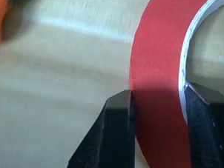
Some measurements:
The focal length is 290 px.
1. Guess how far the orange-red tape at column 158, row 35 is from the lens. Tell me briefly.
Somewhere near 0.102 m.
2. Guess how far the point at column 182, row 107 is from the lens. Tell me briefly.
Somewhere near 0.095 m.
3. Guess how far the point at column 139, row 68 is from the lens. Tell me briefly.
Somewhere near 0.100 m.
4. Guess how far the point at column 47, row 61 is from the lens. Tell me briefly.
Somewhere near 0.114 m.
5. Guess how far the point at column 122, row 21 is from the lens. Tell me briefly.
Somewhere near 0.116 m.
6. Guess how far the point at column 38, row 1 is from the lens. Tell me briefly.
Somewhere near 0.121 m.
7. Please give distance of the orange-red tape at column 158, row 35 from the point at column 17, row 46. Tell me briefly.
0.054 m
